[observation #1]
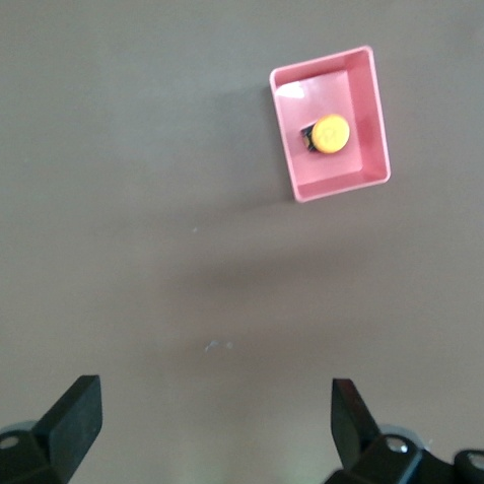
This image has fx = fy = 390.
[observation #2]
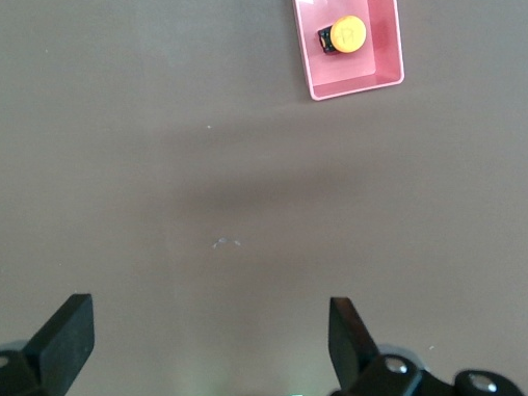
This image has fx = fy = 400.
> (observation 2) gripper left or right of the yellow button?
left
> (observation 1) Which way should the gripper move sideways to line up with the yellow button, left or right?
right
